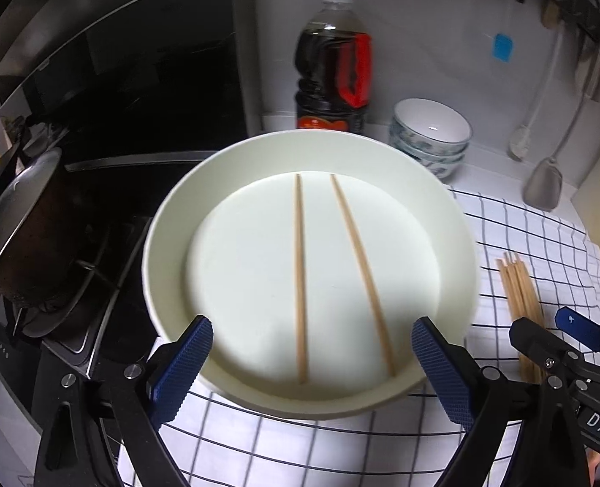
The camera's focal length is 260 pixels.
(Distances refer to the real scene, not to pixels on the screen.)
As the crow flies, the spot at (126, 191) to the spot at (434, 294) is 46.9 cm.
The scene depth at the spot at (226, 276) is 24.1 cm.
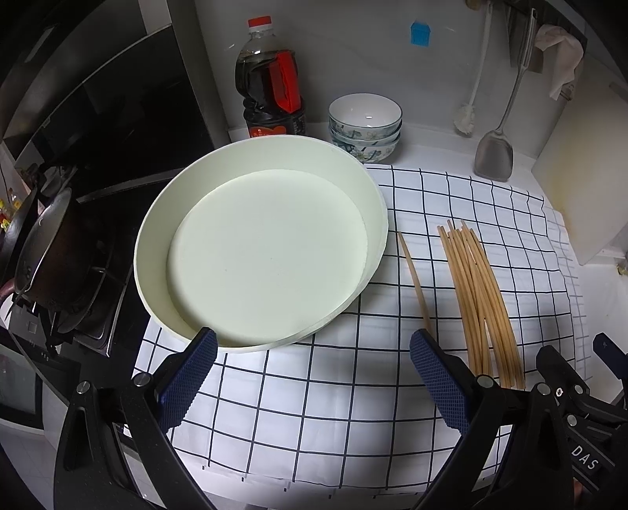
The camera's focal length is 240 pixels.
As the crow flies, the spot at (446, 351) to the spot at (265, 404) is 20.6 cm.
The scene depth at the spot at (265, 404) is 21.3 cm.
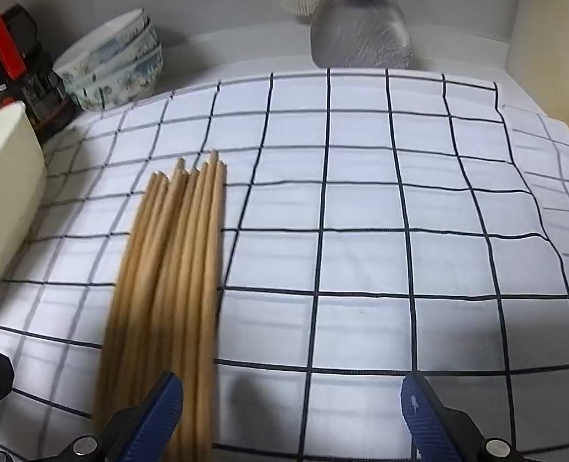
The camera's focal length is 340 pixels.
As the crow flies, the spot at (267, 77) to the spot at (175, 28) is 18.9 cm.
The scene depth at the spot at (387, 35) is 26.6 cm.
